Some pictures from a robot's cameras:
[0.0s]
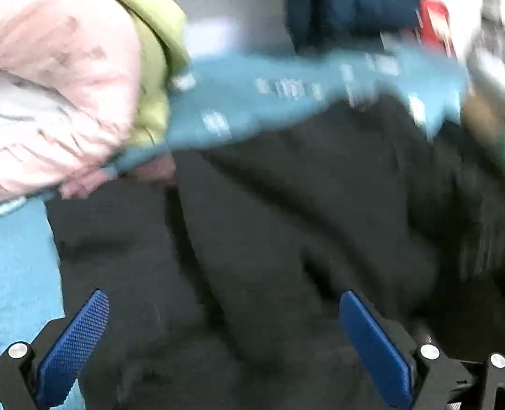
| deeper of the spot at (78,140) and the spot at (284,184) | the spot at (78,140) |
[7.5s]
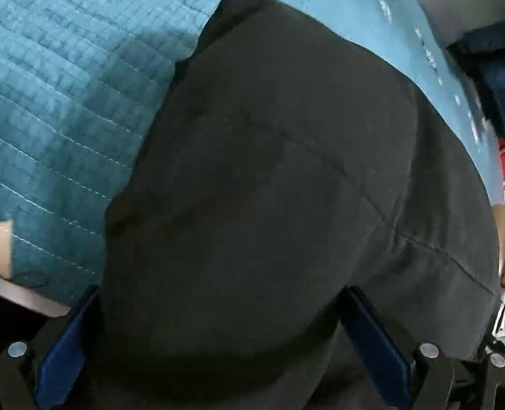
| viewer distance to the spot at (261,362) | 9.7 centimeters |
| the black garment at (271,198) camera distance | 9.7 centimeters |
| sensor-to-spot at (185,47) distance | 17.1 centimeters |
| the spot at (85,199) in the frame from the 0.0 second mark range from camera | 30.4 centimeters |
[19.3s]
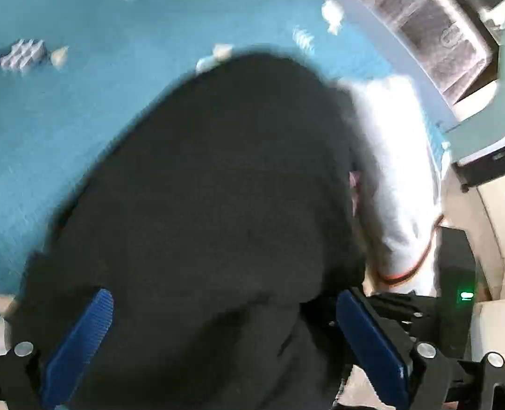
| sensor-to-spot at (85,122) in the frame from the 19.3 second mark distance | 32.7 centimeters |
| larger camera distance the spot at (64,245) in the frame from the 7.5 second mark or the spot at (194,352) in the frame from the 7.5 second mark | the spot at (64,245) in the frame from the 7.5 second mark |
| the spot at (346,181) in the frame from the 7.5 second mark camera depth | 10.7 centimeters |
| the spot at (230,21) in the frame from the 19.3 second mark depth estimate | 49.5 centimeters |
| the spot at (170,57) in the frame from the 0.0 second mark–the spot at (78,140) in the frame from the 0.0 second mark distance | 31.4 centimeters |
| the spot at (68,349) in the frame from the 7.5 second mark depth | 6.8 centimeters |
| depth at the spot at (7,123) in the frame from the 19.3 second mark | 27.6 centimeters |
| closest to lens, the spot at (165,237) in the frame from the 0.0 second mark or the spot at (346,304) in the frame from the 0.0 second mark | the spot at (346,304) in the frame from the 0.0 second mark |
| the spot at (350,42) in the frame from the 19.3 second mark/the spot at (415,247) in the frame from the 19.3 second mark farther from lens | the spot at (350,42) in the frame from the 19.3 second mark |
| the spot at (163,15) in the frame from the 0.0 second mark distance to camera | 49.8 centimeters |
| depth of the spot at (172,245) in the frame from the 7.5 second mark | 9.2 centimeters |
